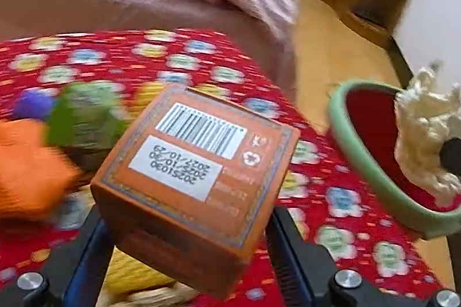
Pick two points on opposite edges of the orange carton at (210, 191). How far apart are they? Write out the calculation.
True size ≈ 4.4 cm
Edges: (114, 147), (268, 219)
Size in pixels = √((268 - 114)² + (219 - 147)²) = 170 px
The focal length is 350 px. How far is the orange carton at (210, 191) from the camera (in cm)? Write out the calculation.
Depth = focal length · true size / size in pixels = 350 · 4.4 / 170 = 9.1 cm
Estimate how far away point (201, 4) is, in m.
0.914
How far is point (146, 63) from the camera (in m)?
0.436
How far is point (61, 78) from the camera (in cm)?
37.9
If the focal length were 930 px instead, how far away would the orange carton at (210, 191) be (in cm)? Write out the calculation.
Depth = focal length · true size / size in pixels = 930 · 4.4 / 170 = 24.1 cm
